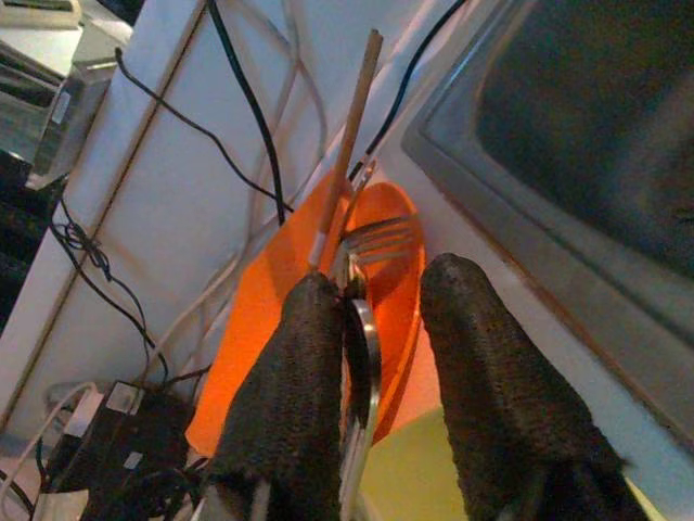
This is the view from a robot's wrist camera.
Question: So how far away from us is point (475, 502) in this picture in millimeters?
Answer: 68 millimeters.

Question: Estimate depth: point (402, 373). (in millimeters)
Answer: 223 millimeters.

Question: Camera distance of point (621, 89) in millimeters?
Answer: 336 millimeters.

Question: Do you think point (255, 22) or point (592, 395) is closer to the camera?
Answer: Point (592, 395).

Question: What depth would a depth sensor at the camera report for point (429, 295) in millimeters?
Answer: 91 millimeters.

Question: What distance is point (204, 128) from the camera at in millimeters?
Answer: 401 millimeters.

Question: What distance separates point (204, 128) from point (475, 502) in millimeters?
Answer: 400 millimeters.

